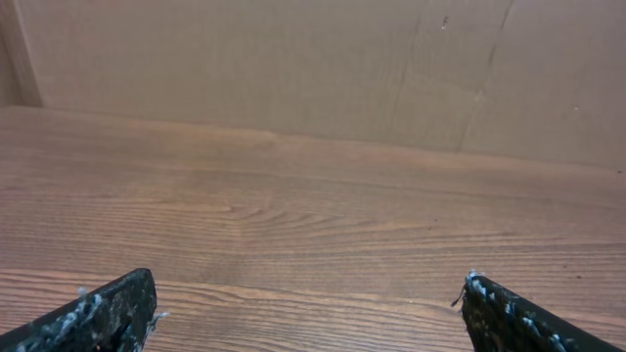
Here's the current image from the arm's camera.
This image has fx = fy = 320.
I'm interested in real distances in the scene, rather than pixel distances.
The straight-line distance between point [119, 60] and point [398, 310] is 0.603 m.
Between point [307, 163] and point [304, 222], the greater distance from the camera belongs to point [307, 163].
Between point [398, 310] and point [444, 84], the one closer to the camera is point [398, 310].
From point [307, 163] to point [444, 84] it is 0.295 m.
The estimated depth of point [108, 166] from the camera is 0.448 m.
